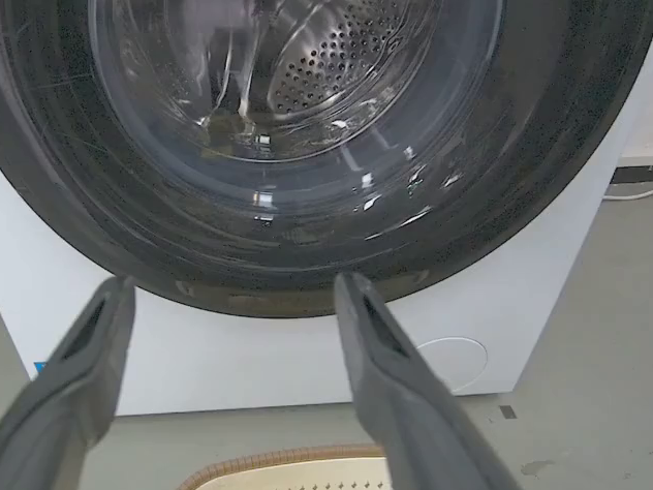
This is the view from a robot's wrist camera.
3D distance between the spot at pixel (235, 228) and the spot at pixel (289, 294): 0.079 m.
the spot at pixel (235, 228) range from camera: 0.442 m.
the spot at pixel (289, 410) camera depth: 0.659 m.
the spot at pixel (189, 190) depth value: 0.443 m.
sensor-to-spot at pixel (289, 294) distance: 0.463 m.
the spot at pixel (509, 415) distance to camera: 0.698 m.
